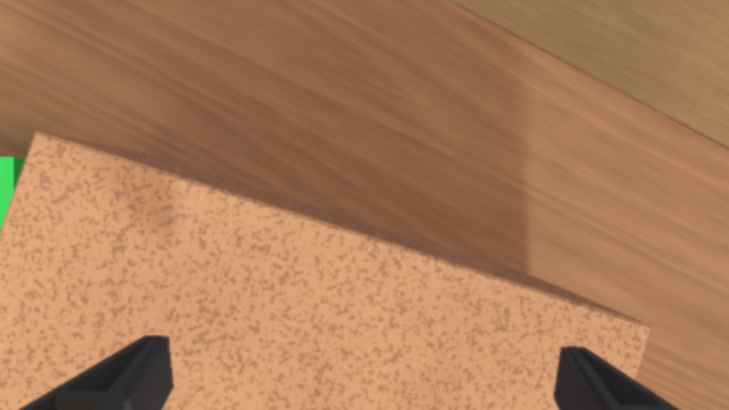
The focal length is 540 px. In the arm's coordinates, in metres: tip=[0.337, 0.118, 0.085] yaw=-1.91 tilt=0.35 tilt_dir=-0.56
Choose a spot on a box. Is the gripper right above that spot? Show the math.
Box: at (289, 381)
Where the gripper would land: (356, 332)
Error right in the picture ≈ -0.016 m
Error up in the picture ≈ -0.011 m
Picture right, in the arm's axes = (cos(yaw), sin(yaw)) = (cos(-1.91), sin(-1.91)) = (-0.333, -0.943)
Picture up, in the arm's axes = (-sin(yaw), cos(yaw)) = (0.943, -0.333)
Move = error right × picture right + error up × picture up = -0.016 × (-0.333, -0.943) + (-0.011) × (0.943, -0.333) = (-0.005, 0.019) m
Target = tip + move = (0.337, 0.118) + (-0.005, 0.019) = (0.332, 0.137) m
Length of the move = √((-0.005)² + 0.019²) = 0.01965 m
Lined up (within 0.02 m)? 0.01965 < 0.02, so yes
